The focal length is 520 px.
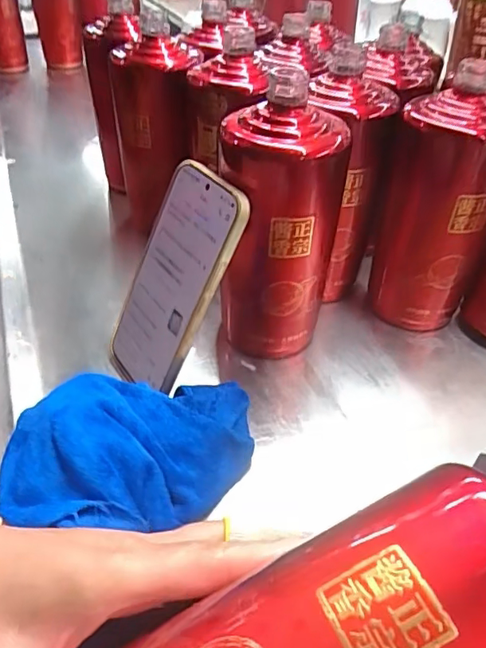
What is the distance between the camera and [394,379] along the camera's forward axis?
0.397 m

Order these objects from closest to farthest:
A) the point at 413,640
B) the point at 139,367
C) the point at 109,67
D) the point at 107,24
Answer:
1. the point at 413,640
2. the point at 139,367
3. the point at 109,67
4. the point at 107,24

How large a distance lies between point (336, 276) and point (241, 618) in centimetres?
32.5

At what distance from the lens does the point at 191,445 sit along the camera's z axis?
0.326 meters

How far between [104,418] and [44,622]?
0.447ft

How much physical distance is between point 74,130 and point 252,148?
90.2cm

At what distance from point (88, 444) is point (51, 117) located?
0.987 metres

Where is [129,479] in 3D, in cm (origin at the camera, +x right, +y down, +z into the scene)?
(-6.3, 8.7, 29.0)

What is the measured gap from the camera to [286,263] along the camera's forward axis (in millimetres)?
349

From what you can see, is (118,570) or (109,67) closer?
(118,570)

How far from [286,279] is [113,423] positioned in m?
0.147

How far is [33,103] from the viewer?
1.054m

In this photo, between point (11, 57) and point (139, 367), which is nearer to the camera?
point (139, 367)

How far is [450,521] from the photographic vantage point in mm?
176

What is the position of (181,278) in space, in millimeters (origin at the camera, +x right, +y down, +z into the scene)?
(-41, -30, 344)

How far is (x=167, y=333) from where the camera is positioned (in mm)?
356

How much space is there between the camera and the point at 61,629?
0.186m

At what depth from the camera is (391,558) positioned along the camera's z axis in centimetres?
15.7

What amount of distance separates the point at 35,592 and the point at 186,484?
12.7 cm

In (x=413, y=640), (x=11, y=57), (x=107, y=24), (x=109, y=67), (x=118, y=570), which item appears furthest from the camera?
(x=11, y=57)

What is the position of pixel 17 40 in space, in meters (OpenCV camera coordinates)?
(-0.403, -0.507, 0.926)

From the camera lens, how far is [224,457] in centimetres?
32.5

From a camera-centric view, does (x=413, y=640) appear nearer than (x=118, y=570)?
Yes
